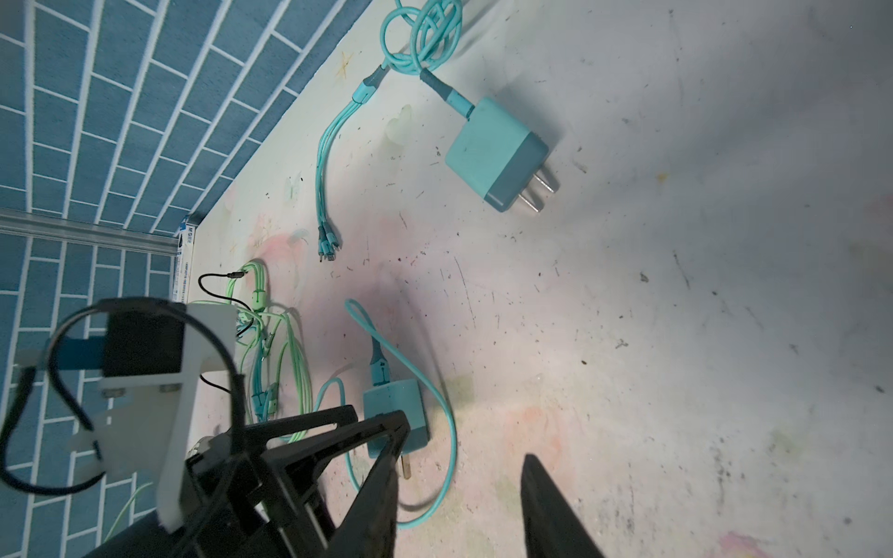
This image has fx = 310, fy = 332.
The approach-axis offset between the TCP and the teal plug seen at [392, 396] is 3.9 inches.
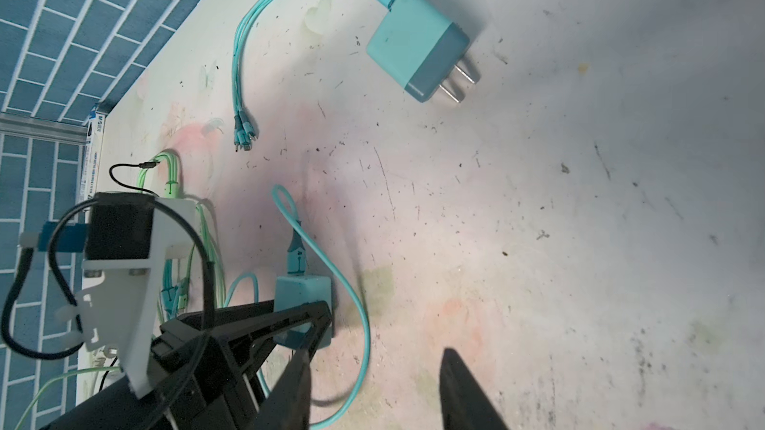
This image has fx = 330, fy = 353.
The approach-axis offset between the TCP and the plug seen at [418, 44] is 5.0 inches.
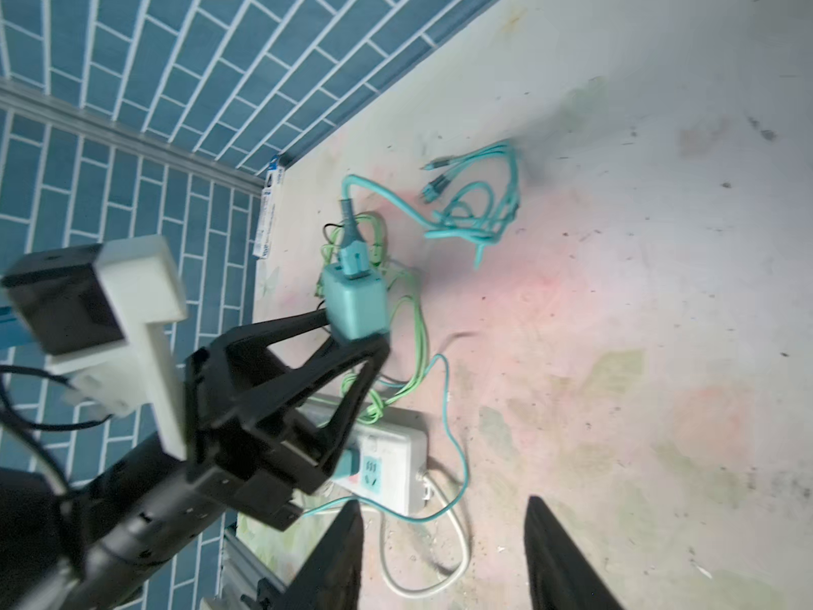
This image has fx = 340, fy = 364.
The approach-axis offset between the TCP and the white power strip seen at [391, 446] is 8.4 inches.
